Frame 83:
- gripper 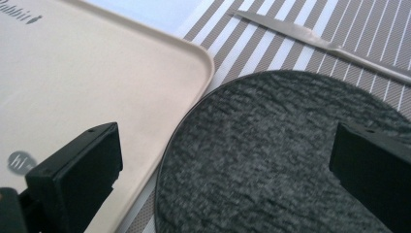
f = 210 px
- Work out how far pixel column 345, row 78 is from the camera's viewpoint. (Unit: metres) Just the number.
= 0.209
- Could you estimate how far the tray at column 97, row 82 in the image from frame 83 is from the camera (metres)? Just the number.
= 0.223
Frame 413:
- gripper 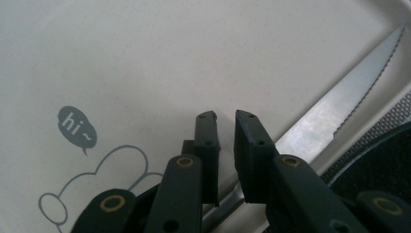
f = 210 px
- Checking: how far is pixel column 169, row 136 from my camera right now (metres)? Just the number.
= 0.127
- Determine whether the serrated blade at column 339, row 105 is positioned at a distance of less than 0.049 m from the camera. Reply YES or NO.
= NO
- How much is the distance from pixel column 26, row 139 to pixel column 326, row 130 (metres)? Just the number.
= 0.183
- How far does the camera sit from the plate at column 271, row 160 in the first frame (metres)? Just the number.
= 0.164
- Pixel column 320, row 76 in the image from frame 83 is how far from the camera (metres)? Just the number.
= 0.184
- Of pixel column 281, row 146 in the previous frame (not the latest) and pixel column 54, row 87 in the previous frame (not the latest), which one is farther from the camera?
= pixel column 54, row 87 in the previous frame (not the latest)
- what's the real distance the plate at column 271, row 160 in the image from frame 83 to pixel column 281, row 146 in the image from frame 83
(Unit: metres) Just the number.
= 0.015
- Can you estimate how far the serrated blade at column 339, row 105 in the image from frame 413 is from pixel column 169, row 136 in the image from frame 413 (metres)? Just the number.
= 0.101
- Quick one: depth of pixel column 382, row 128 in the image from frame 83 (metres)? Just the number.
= 0.164
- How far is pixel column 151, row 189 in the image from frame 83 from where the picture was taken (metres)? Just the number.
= 0.175
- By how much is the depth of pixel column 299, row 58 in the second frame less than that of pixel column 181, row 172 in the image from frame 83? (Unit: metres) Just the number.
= 0.036
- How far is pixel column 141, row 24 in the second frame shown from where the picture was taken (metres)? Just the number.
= 0.134
